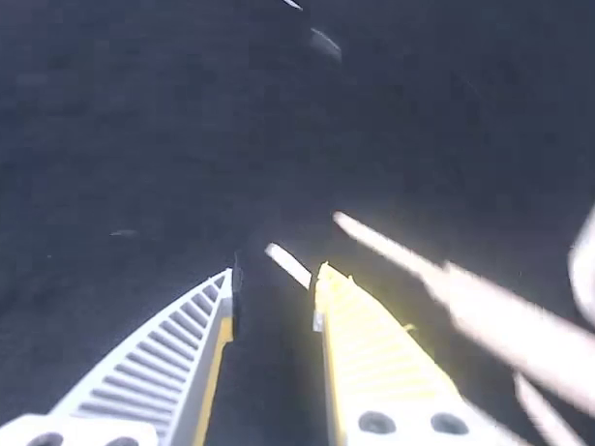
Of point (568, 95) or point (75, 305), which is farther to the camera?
point (568, 95)

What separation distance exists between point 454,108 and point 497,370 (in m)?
0.127

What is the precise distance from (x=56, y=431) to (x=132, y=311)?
107mm

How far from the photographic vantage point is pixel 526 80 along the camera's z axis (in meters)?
0.243

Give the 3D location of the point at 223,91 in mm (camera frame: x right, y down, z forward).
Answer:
(-35, -61, 204)

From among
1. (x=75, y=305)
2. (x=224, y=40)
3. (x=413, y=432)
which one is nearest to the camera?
(x=413, y=432)

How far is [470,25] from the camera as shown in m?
0.246

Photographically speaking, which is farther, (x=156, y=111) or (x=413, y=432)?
(x=156, y=111)

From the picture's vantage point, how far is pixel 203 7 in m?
0.214

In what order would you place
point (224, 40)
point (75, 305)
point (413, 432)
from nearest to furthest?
1. point (413, 432)
2. point (75, 305)
3. point (224, 40)

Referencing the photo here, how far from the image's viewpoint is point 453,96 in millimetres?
230

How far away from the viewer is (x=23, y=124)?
0.595 ft

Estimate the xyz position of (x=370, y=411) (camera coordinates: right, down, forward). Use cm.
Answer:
(1.3, 3.3, 7.8)

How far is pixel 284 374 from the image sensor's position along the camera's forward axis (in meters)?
0.175

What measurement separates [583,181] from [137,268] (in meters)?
0.221

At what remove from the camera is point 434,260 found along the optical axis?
0.202 m

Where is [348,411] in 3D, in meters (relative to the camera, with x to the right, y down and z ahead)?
(0.009, 0.033, 0.078)

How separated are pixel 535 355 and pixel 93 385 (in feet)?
0.611

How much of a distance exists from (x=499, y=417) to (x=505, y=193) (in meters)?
0.102

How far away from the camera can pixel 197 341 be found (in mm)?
99

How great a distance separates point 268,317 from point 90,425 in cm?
11.3

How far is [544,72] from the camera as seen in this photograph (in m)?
0.247
